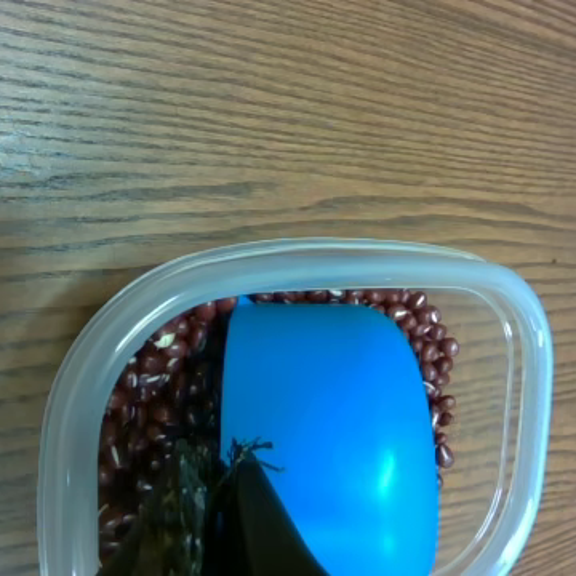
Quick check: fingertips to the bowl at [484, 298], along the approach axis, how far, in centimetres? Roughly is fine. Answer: 8 cm
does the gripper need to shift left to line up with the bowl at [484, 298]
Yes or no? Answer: no
